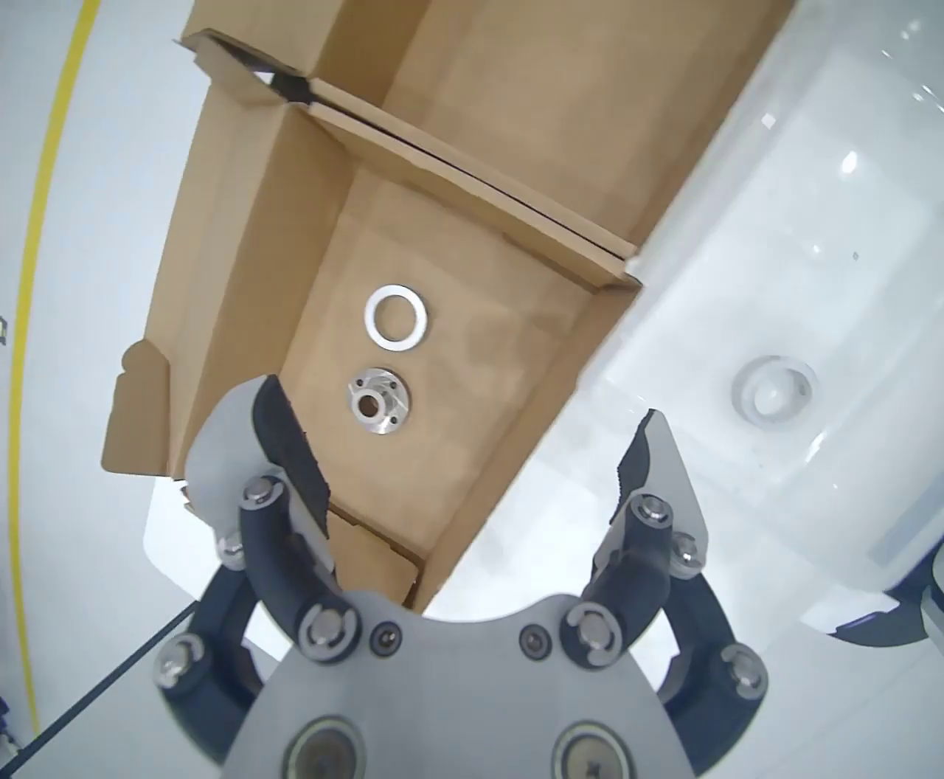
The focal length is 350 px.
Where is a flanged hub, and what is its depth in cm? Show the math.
Position in the image: (376, 399)
Edges: (364, 370), (394, 431)
Size in pixels = √((394 − 364)² + (431 − 370)²) = 68 px
Actual size ≈ 5.7 cm
Depth = focal length × actual size ÷ size in pixels = 350 × 5.7 ÷ 68 = 29.3 cm
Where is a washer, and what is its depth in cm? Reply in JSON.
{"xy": [395, 317], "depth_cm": 27.9}
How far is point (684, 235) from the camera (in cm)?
22.9
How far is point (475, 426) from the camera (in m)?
0.288
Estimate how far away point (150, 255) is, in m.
0.465
